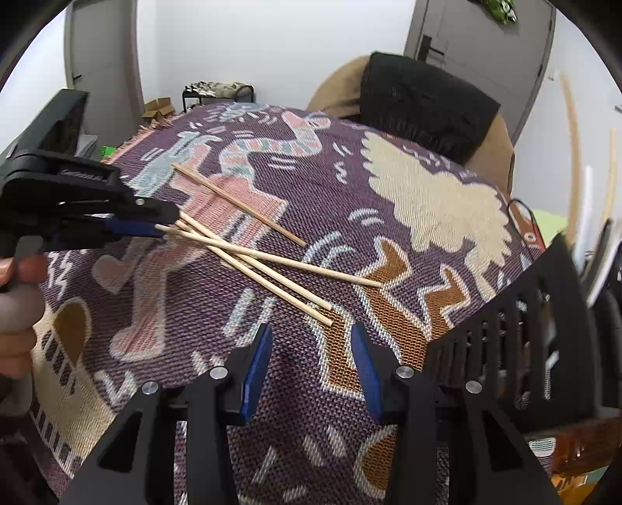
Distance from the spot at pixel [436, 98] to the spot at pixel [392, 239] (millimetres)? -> 385 millimetres
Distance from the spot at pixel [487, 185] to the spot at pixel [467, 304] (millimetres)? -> 297 millimetres
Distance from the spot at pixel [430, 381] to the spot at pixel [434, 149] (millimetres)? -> 455 millimetres
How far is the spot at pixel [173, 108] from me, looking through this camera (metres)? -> 1.737 metres
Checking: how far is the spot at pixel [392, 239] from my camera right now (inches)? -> 8.2 inches
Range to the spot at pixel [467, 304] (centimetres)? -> 17.3 centimetres
